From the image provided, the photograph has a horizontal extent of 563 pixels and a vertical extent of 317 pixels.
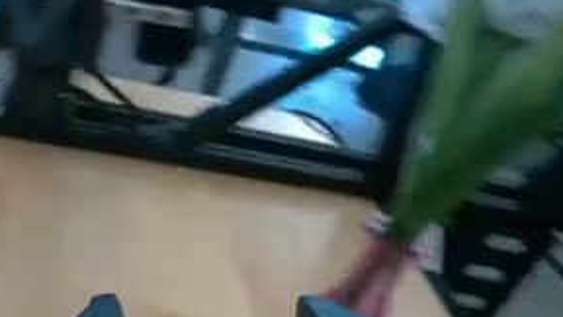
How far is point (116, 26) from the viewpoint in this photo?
384mm

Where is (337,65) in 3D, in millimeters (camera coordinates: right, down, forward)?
(47, -83, 613)

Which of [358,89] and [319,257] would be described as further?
[358,89]

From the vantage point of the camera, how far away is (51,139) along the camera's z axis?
57.5 centimetres

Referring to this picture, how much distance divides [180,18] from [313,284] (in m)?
0.252

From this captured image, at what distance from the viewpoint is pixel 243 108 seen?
613 mm

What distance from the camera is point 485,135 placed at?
31.4 centimetres

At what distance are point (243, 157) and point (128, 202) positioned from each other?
14.6cm

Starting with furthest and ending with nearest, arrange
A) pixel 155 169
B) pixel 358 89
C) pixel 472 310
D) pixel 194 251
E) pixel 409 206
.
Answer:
1. pixel 472 310
2. pixel 358 89
3. pixel 155 169
4. pixel 194 251
5. pixel 409 206

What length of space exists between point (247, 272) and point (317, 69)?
205mm

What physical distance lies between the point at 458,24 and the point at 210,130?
0.334 metres

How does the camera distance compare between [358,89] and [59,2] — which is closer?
[59,2]

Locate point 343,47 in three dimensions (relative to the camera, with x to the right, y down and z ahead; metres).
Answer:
(0.052, -0.098, 0.608)

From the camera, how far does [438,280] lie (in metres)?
0.611

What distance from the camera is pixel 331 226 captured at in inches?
24.71

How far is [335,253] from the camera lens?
587 millimetres

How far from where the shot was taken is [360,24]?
0.609 meters

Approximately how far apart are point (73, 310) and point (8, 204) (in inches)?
4.90

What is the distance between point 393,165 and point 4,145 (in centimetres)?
39.3

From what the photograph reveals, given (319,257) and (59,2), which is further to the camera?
(319,257)

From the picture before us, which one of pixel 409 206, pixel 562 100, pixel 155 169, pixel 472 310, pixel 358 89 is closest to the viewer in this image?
pixel 562 100

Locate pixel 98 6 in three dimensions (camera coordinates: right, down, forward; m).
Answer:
(-0.105, -0.087, 0.361)

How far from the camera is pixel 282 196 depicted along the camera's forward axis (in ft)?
2.111
